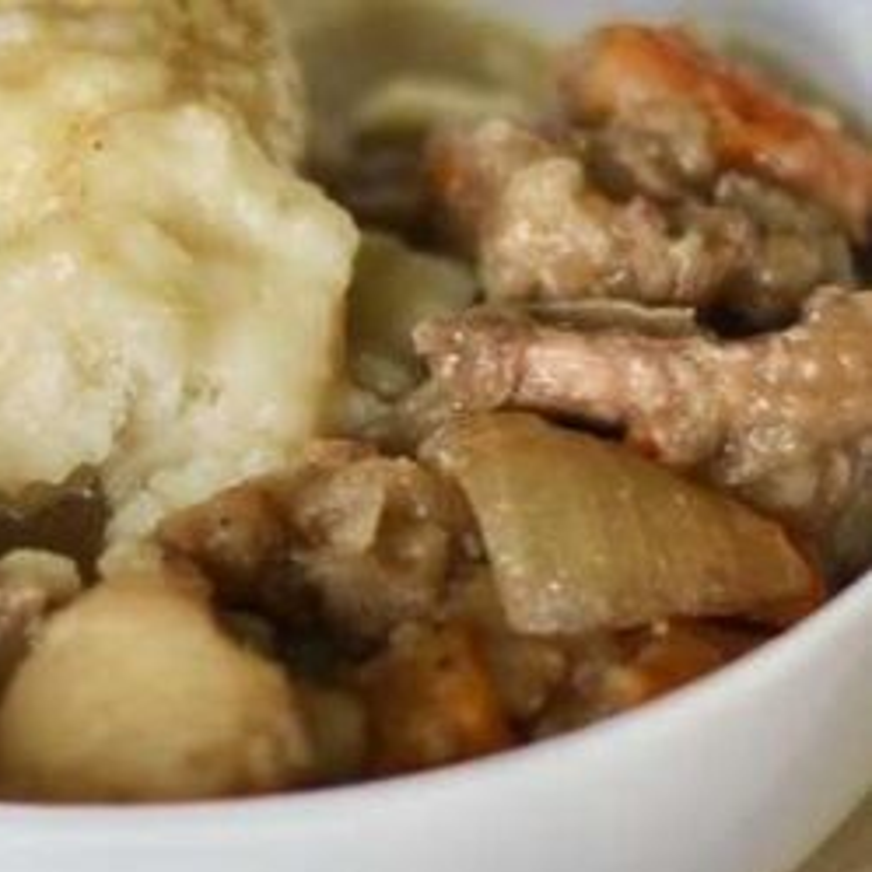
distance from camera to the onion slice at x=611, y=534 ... 39.7 centimeters
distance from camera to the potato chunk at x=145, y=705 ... 37.7 centimeters
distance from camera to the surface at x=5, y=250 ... 43.4 centimeters
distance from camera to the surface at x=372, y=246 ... 45.4 centimeters
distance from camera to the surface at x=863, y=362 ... 42.3 centimeters
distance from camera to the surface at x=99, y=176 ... 43.4 centimeters
